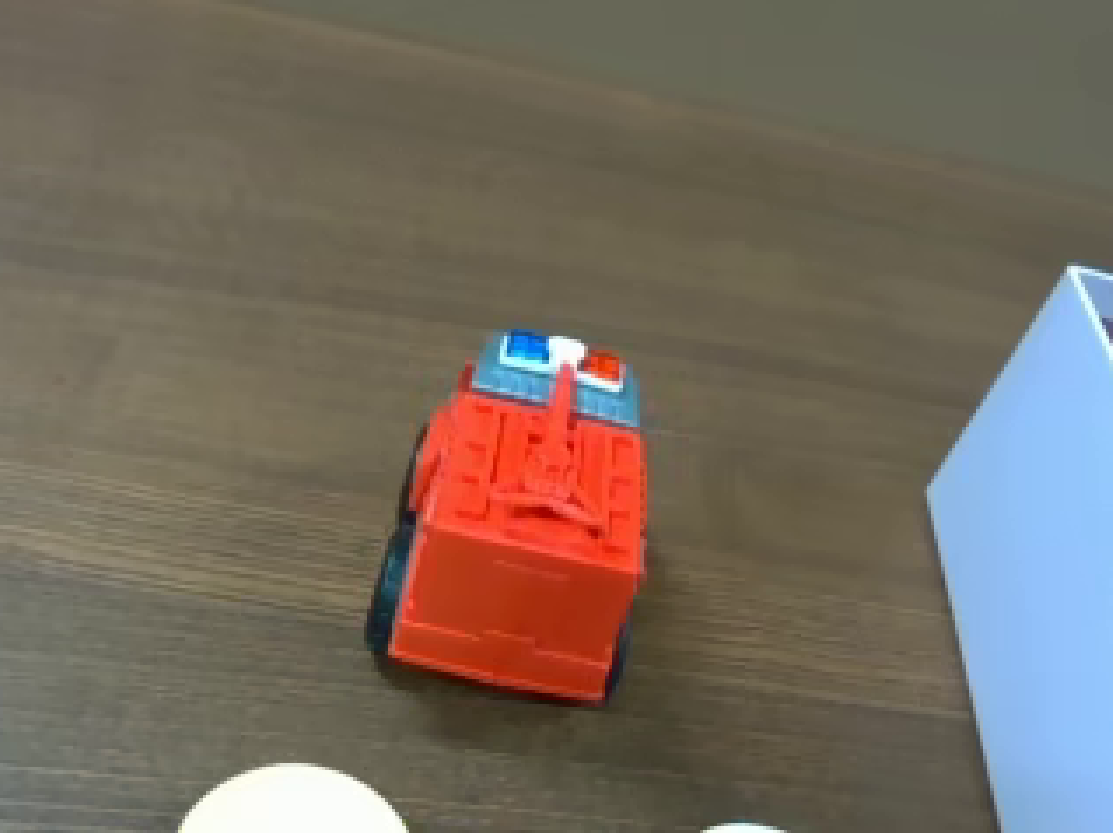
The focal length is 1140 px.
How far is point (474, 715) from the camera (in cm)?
28.2
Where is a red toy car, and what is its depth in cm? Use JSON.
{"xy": [516, 540], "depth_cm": 23.2}
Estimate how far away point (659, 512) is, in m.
0.351
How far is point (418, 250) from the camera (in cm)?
42.5
